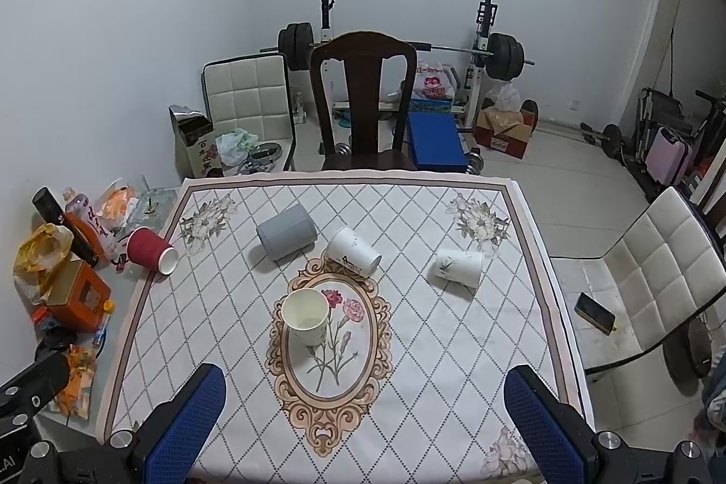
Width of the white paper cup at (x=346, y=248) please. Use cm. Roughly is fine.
~6 cm.
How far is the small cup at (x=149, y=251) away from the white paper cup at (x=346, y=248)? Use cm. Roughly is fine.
~42 cm.
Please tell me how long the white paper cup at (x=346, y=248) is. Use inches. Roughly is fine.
~4 in.
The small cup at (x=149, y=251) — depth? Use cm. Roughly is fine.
~61 cm.
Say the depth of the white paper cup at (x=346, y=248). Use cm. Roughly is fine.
~62 cm.
